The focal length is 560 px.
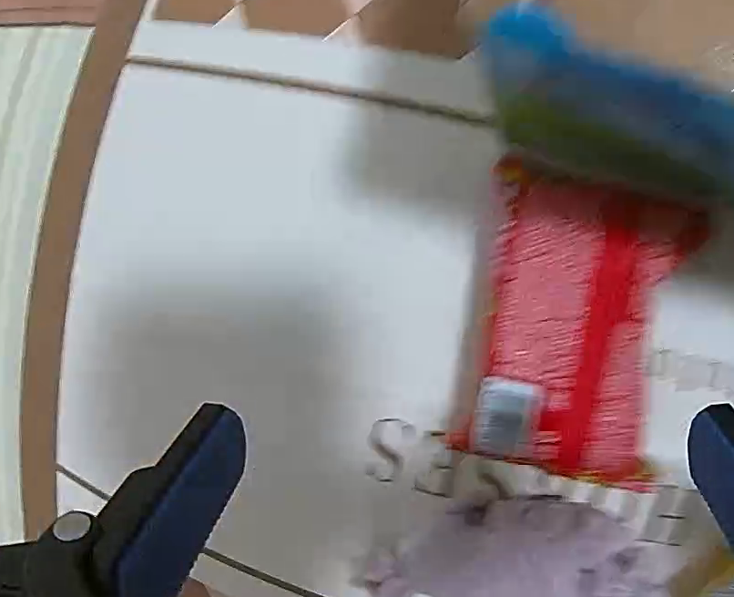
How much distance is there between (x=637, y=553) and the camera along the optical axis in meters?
0.174

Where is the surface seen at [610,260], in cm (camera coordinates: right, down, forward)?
(8.0, -1.2, 17.3)

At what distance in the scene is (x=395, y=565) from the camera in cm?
19.6

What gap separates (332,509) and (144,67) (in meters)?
0.197

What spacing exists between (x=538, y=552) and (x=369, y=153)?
15.7 centimetres

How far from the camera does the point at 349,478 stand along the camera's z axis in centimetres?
19.9

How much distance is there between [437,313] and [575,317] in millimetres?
46

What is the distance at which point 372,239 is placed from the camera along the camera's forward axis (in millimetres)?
193

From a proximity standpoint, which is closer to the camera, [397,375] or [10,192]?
[397,375]

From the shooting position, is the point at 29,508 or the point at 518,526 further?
the point at 29,508

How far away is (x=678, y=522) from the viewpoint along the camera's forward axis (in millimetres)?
170

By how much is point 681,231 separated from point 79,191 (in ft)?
0.810

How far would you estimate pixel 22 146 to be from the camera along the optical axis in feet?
0.783

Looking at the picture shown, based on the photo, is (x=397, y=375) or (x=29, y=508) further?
(x=29, y=508)

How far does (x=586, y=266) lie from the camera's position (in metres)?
0.175

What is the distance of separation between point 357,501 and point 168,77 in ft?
0.609

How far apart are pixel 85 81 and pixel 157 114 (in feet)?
0.175

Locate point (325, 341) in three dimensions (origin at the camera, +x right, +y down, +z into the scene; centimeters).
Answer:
(-1.5, 1.5, 19.9)

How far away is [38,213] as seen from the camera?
236 millimetres

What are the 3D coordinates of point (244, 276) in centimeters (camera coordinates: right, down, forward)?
(-4.6, -0.7, 20.6)

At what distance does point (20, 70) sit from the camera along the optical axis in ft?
0.789
